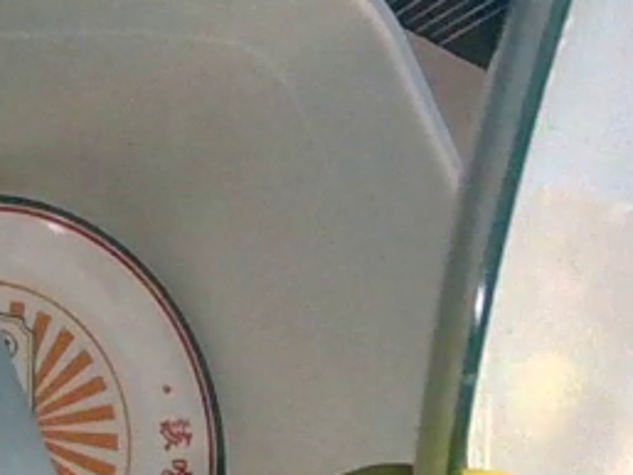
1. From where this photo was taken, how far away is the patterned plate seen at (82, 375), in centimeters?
39.4 cm.
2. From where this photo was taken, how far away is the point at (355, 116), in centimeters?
37.5 cm.
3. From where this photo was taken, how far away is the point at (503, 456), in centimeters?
13.4 cm.
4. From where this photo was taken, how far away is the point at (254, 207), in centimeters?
40.7 cm.
